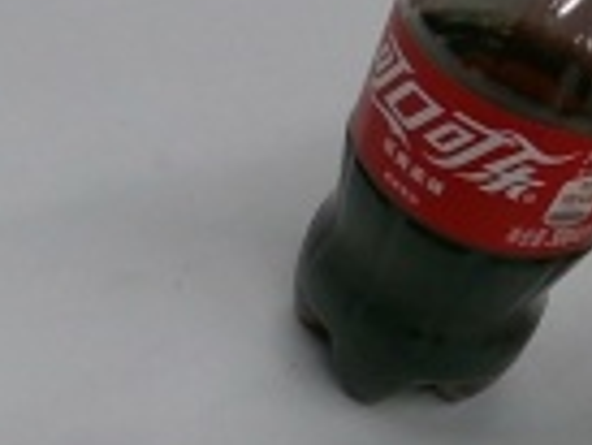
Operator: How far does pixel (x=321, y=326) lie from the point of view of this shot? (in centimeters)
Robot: 26.0
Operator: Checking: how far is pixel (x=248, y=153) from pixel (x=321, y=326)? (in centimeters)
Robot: 7.1
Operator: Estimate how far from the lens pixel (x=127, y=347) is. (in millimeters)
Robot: 241
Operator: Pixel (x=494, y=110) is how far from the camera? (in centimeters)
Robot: 18.1
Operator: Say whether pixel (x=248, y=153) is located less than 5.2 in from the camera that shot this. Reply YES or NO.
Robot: NO
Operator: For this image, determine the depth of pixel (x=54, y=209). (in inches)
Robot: 10.6
